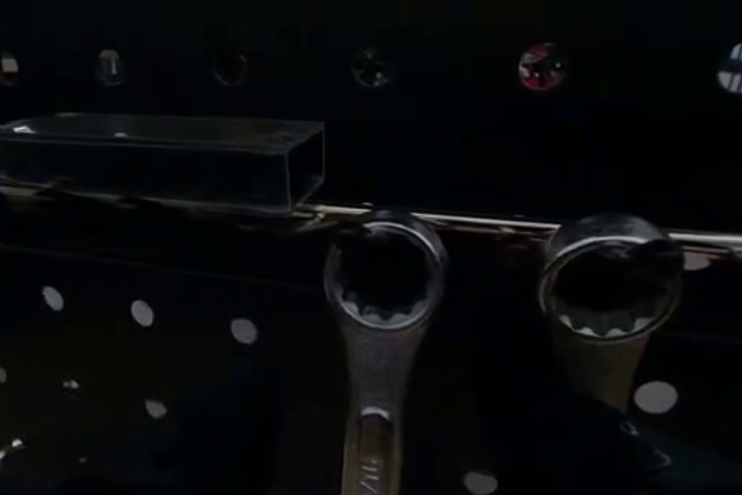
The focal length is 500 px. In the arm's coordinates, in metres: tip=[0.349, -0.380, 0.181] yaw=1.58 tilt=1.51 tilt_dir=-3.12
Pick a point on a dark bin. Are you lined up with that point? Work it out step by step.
Dark bin: pixel (149, 154)
Going straight down, the gripper lands at: (378, 363)
Offset right in the image ≈ -0.041 m
Offset up in the image ≈ 0.001 m
Image right, in the arm's axes = (cos(yaw), sin(yaw)) = (cos(1.58), sin(1.58)) = (-0.009, 1.000)
Image up, in the arm's axes = (-sin(yaw), cos(yaw)) = (-1.000, -0.009)
Move = offset right × image right + offset up × image up = -0.041 × (-0.009, 1.000) + 0.001 × (-1.000, -0.009) = (-0.001, -0.041) m
New position = tip + move = (0.349, -0.380) + (-0.001, -0.041) = (0.348, -0.421) m
Length of the move = √((-0.001)² + (-0.041)²) = 0.041 m
Lined up (within 0.02 m)? 0.041 ≥ 0.02, so no
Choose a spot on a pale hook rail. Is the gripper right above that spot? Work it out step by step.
Pale hook rail: pixel (480, 225)
Going straight down, the gripper lands at: (378, 363)
Offset right in the image ≈ 0.019 m
Offset up in the image ≈ -0.004 m
Image right, in the arm's axes = (cos(yaw), sin(yaw)) = (cos(1.58), sin(1.58)) = (-0.009, 1.000)
Image up, in the arm's axes = (-sin(yaw), cos(yaw)) = (-1.000, -0.009)
Move = offset right × image right + offset up × image up = 0.019 × (-0.009, 1.000) + (-0.004) × (-1.000, -0.009) = (0.004, 0.019) m
New position = tip + move = (0.349, -0.380) + (0.004, 0.019) = (0.353, -0.361) m
Length of the move = √(0.004² + 0.019²) = 0.019 m
Lined up (within 0.02 m)? 0.019 < 0.02, so yes
